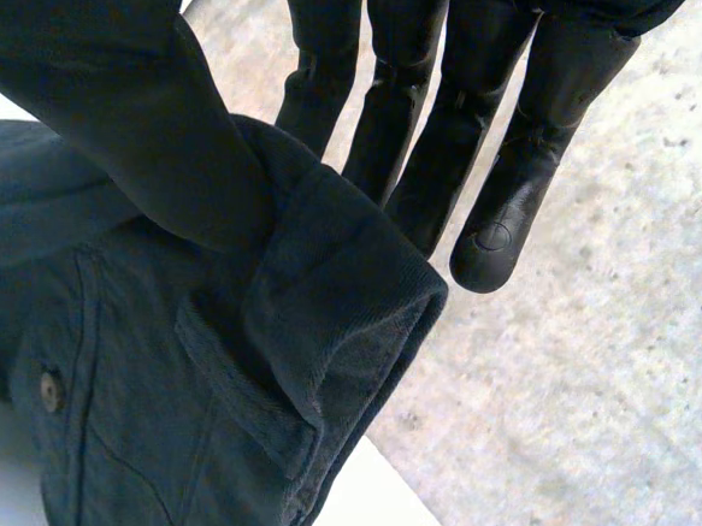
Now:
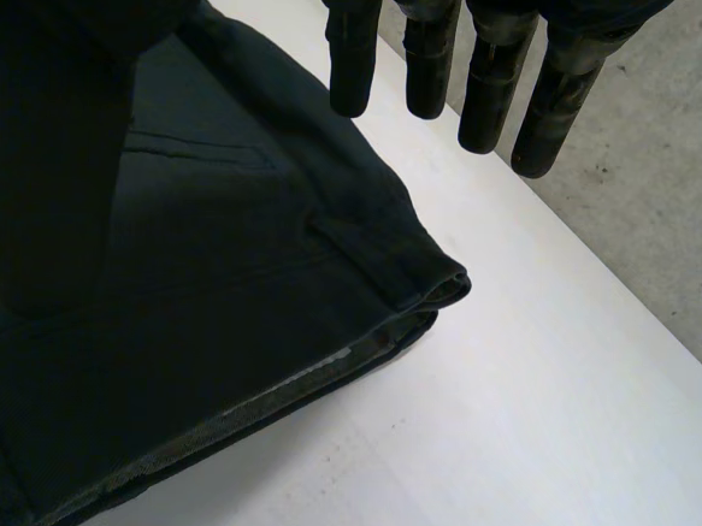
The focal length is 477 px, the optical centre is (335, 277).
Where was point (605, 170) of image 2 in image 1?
[415, 418]
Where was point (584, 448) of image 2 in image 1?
out of view
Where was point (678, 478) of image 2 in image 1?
out of view
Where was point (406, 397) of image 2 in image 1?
out of view
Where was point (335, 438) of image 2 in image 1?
out of view
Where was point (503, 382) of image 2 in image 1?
out of view
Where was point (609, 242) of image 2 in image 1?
[423, 482]
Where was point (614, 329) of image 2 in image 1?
out of view
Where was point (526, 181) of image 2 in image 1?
hidden
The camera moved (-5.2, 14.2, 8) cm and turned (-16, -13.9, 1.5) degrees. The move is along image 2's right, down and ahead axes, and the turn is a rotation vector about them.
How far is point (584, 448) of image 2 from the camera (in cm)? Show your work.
In image 1: out of view, so can't triangulate
Depth by eye ≈ 27.2 cm
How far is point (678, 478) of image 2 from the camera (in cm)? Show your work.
In image 1: out of view, so can't triangulate
Depth by eye ≈ 31.9 cm
